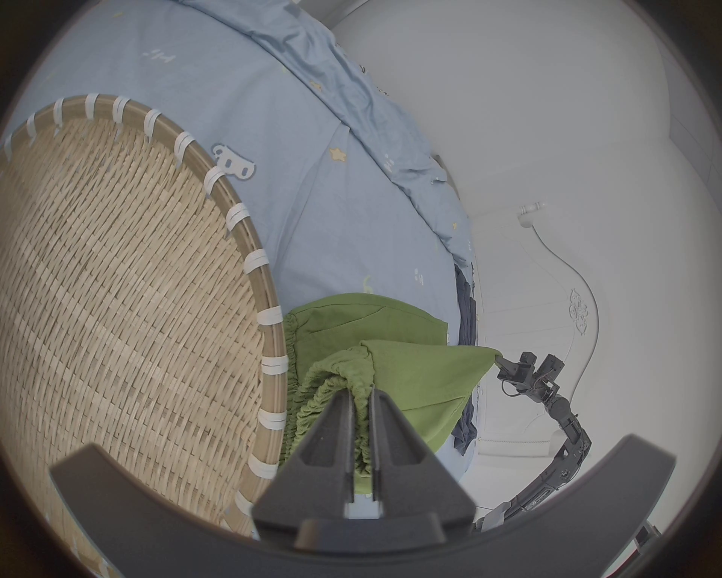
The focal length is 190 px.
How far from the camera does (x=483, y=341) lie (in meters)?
0.917

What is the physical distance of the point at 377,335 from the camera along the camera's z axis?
0.860ft

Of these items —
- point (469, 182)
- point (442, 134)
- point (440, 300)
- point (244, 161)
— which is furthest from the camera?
point (469, 182)

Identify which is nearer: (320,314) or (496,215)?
(320,314)

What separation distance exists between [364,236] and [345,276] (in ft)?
0.286

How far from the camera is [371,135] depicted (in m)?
0.363

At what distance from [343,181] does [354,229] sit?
0.085 m

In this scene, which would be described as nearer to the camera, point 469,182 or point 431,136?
point 431,136

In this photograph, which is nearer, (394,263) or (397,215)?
(394,263)

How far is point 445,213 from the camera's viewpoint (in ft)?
1.983

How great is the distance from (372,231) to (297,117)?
0.223m

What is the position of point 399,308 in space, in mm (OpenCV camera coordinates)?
(66, 31, 327)

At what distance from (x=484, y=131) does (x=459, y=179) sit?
1.505 feet

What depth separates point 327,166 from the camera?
0.265 meters

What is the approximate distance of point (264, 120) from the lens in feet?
0.609

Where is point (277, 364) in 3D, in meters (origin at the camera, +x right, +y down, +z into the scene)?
(-0.045, 0.041, 0.097)

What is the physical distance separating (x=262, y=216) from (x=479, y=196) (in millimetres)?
1667

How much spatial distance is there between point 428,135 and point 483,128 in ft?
1.348

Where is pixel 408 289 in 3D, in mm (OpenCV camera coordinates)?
(97, 1, 388)

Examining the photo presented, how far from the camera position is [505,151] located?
1083 mm

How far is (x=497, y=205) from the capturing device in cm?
115.2

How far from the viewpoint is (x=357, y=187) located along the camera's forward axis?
316 mm

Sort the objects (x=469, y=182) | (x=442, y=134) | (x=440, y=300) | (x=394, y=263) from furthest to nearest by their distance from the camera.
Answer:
(x=469, y=182), (x=442, y=134), (x=440, y=300), (x=394, y=263)
